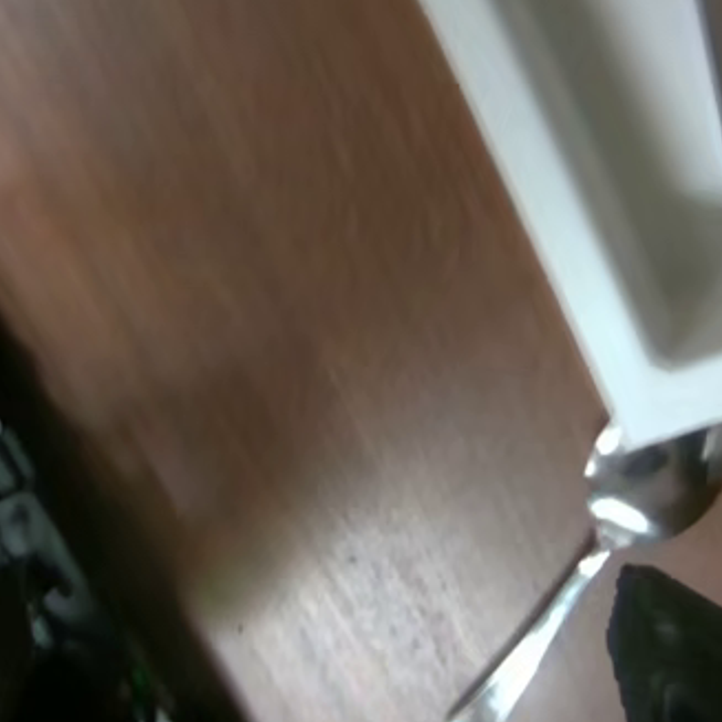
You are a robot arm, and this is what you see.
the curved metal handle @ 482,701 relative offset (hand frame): Right by 2.8 inches, then down by 7.4 inches, then forward by 5.3 inches.
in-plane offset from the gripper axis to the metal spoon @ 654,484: Right by 4.7 inches, then down by 3.1 inches.
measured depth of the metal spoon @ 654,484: 9.7 inches.
